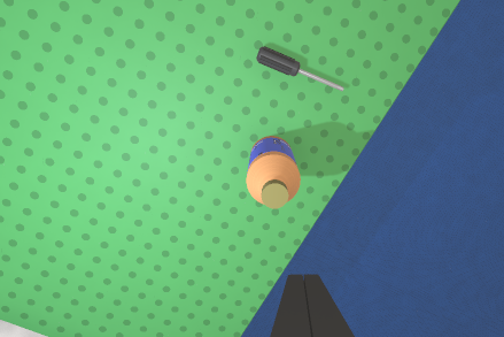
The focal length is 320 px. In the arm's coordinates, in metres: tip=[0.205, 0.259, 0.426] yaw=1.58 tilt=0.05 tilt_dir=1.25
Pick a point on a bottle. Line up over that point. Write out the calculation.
Bottle: at (272, 173)
Where the gripper would land: (275, 130)
Offset right in the picture ≈ -0.008 m
Offset up in the picture ≈ -0.024 m
Picture right, in the arm's axes = (cos(yaw), sin(yaw)) = (cos(1.58), sin(1.58)) = (-0.009, 1.000)
Picture up, in the arm's axes = (-sin(yaw), cos(yaw)) = (-1.000, -0.009)
Move = offset right * picture right + offset up * picture up = -0.008 * (-0.009, 1.000) + (-0.024) * (-1.000, -0.009) = (0.024, -0.008) m
New position = tip + move = (0.205, 0.259) + (0.024, -0.008) = (0.229, 0.251) m
Length of the move = sqrt(0.024^2 + (-0.008)^2) = 0.025 m
Already lined up (within 0.02 m)? 0.025 >= 0.02, so no
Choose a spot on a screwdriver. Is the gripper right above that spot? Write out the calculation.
Screwdriver: at (287, 66)
Where the gripper would land: (275, 130)
Offset right in the picture ≈ 0.017 m
Offset up in the picture ≈ 0.098 m
Picture right, in the arm's axes = (cos(yaw), sin(yaw)) = (cos(1.58), sin(1.58)) = (-0.009, 1.000)
Picture up, in the arm's axes = (-sin(yaw), cos(yaw)) = (-1.000, -0.009)
Move = offset right * picture right + offset up * picture up = 0.017 * (-0.009, 1.000) + 0.098 * (-1.000, -0.009) = (-0.098, 0.016) m
New position = tip + move = (0.205, 0.259) + (-0.098, 0.016) = (0.107, 0.275) m
Length of the move = sqrt((-0.098)^2 + 0.016^2) = 0.099 m
Lined up (within 0.02 m)? 0.099 >= 0.02, so no
